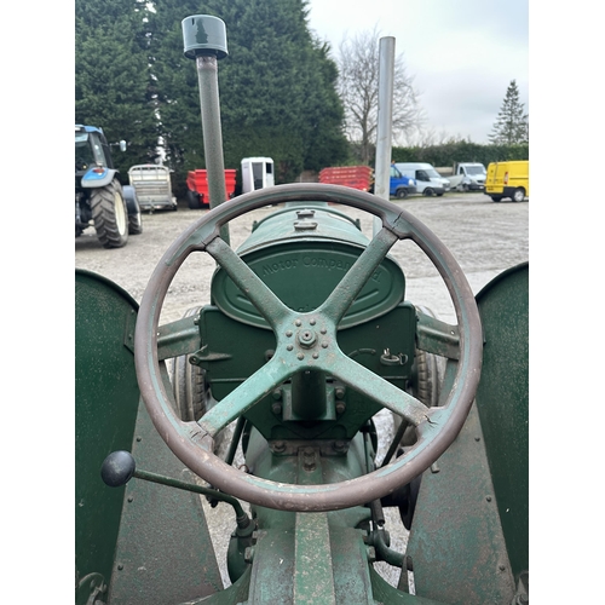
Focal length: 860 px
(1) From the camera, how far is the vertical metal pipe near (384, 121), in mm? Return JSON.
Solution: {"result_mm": 3297}
